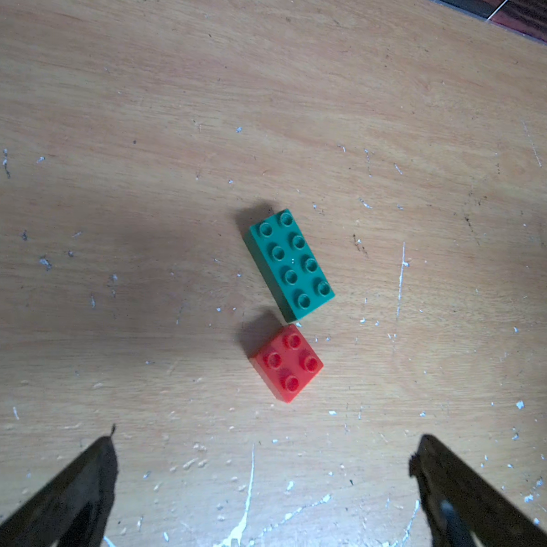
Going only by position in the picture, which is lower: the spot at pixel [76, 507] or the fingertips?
the spot at pixel [76, 507]

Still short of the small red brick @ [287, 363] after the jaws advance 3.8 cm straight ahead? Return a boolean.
true

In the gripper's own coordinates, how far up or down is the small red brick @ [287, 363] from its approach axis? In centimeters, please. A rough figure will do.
4 cm down

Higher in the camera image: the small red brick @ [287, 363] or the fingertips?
the small red brick @ [287, 363]

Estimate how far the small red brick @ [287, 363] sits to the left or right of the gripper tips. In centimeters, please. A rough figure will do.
2 cm right

